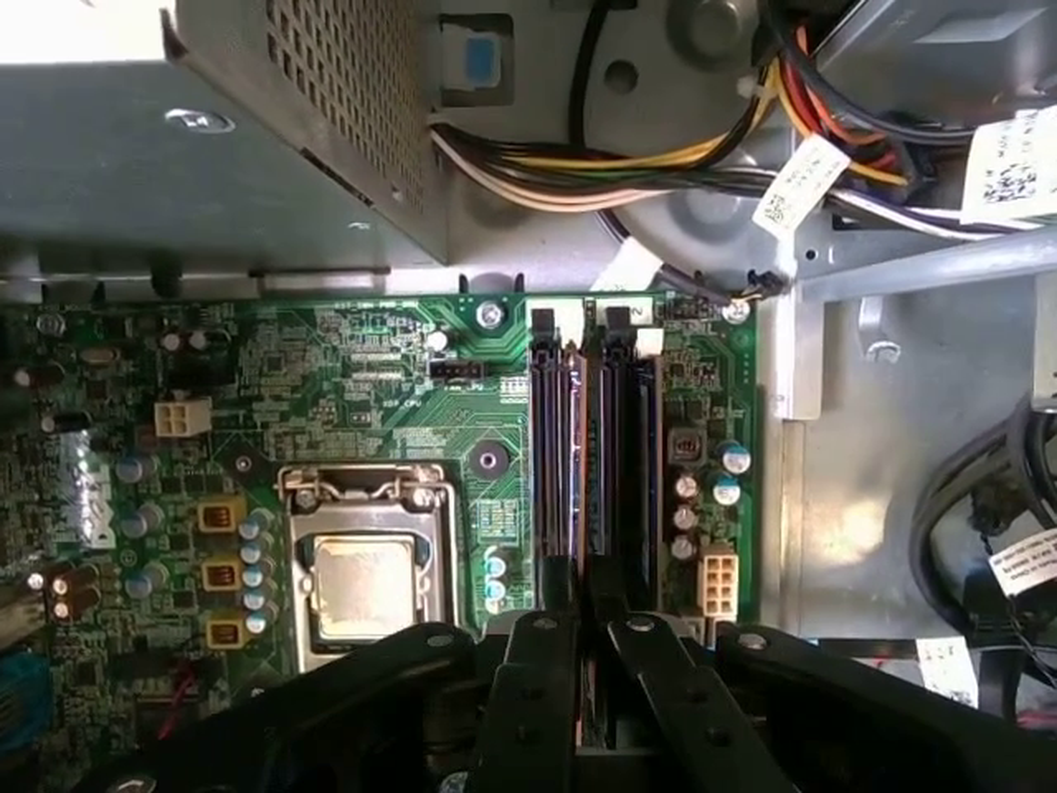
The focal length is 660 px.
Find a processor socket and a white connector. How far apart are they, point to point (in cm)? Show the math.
Processor socket: at (372, 527), depth ≈ 19.6 cm
White connector: at (177, 420), depth ≈ 18.7 cm
Difference across the image ≈ 6.3 cm
Depth difference = 19.6 − 18.7 = 0.9 cm
Total distance = √(difference across the image² + depth difference²) = √(6.3² + 0.9²) = 6.4 cm
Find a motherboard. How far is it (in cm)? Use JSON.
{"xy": [255, 488], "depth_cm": 19.9}
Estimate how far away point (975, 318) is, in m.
0.207
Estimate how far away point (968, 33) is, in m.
0.131
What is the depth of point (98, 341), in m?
0.195
